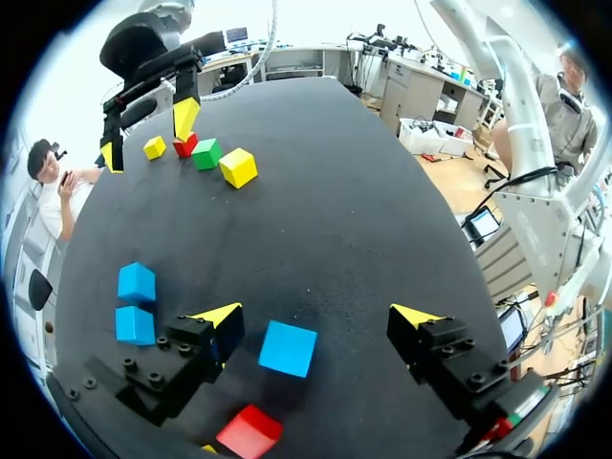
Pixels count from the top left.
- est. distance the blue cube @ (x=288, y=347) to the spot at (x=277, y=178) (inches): 7
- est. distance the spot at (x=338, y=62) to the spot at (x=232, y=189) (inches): 112
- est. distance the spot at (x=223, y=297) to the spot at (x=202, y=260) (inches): 2
